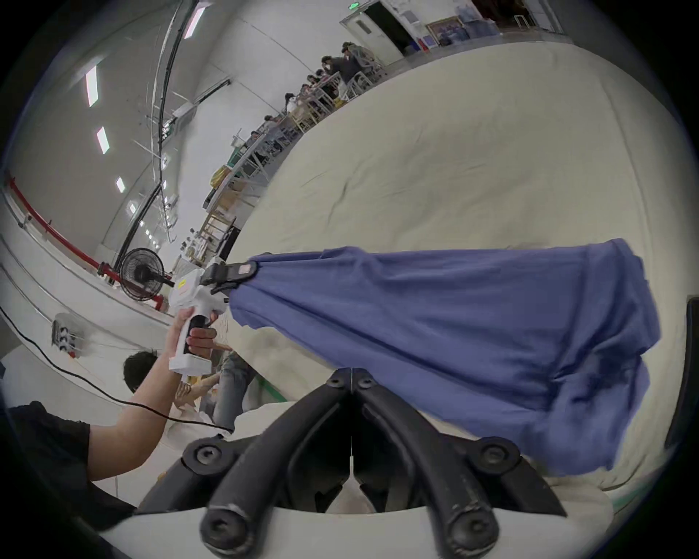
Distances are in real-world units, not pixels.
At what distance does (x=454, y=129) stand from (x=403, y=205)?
210 millimetres

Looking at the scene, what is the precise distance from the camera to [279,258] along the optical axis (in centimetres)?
31.4

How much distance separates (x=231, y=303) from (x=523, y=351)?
39.6 centimetres

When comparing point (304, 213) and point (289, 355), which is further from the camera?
point (304, 213)

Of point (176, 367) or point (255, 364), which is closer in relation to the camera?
point (176, 367)

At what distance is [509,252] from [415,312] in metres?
0.118

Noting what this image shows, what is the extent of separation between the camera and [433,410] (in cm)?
16.0

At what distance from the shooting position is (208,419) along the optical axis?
30.07 inches

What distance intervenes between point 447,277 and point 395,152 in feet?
1.081

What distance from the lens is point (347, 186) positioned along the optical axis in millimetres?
444

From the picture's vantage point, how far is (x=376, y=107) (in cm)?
61.6

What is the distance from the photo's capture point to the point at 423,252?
0.227 metres

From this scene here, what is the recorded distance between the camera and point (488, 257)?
18.1cm

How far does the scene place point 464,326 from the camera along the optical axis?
176 mm

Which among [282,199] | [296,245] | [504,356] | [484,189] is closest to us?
[504,356]

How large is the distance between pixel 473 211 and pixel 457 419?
0.230m

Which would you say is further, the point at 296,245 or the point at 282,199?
the point at 282,199

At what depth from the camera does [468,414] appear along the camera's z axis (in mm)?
141

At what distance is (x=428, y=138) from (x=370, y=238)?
0.251 metres

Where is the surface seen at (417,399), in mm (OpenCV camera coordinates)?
(65, 116, 172)

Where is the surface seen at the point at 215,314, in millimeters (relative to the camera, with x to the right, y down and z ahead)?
(-252, 65, 335)

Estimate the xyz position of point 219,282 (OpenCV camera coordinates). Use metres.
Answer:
(-0.220, 0.004, 0.307)

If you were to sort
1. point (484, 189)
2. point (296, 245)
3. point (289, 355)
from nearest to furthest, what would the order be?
point (484, 189) → point (289, 355) → point (296, 245)
